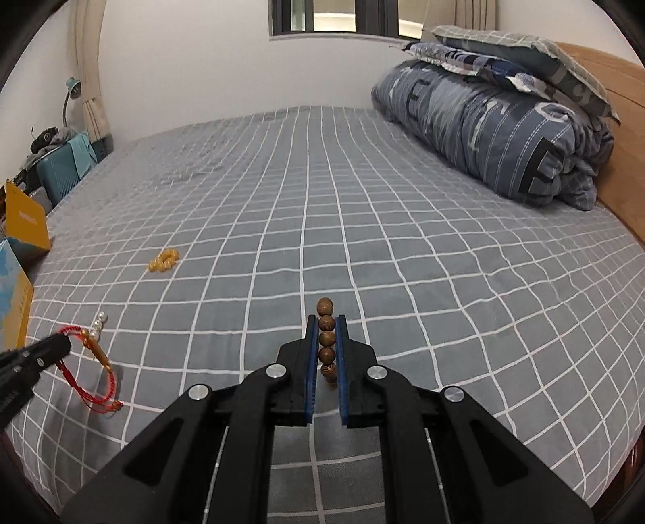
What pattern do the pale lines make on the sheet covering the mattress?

A wavy grid

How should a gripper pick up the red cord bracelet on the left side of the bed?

Pinch the cord gently from above and lift it slowly so it doesn't snag on the cover.

How far back from the lens is the surface at (426,373) in cm? Tell me briefly.

About 16.2 centimetres.

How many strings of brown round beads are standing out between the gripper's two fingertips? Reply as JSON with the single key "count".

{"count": 1}

